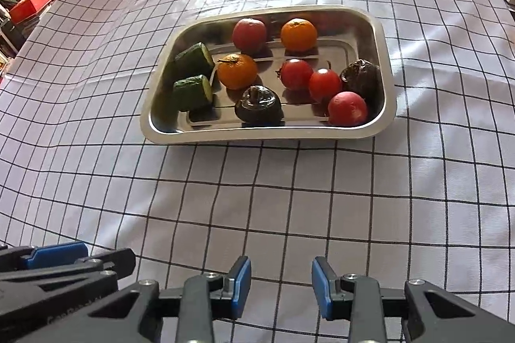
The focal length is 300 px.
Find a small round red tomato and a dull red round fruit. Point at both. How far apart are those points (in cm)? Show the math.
Small round red tomato: pixel (347, 107), depth ≈ 25.1 cm
Dull red round fruit: pixel (250, 32), depth ≈ 30.2 cm
Difference across the image ≈ 14.4 cm
Depth difference = 30.2 - 25.1 = 5.1 cm
Total distance = √(difference across the image² + depth difference²) = √(14.4² + 5.1²) = 15.3 cm
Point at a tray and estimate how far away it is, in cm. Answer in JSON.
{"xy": [349, 33], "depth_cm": 30.9}
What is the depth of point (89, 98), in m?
0.366
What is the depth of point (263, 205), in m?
0.267
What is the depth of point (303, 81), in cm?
28.3
